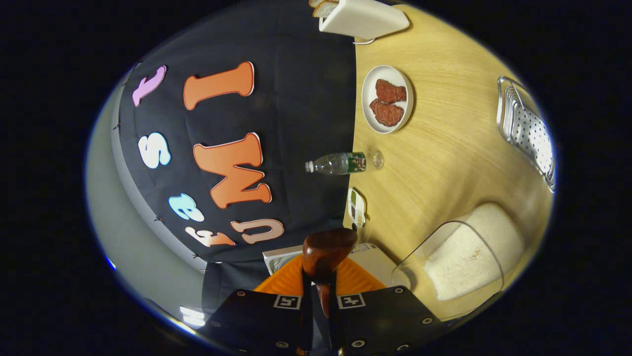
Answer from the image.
Query: Could you check if pixel (x=352, y=109) is closer to the camera than 100 cm? (Y/N)
Result: Y
Query: Identify whichever of pixel (x=326, y=210) and pixel (x=216, y=155) lies farther from the camera.
Result: pixel (x=326, y=210)
Query: Between pixel (x=401, y=73) and pixel (x=400, y=174), which is at greater depth?
Result: pixel (x=400, y=174)
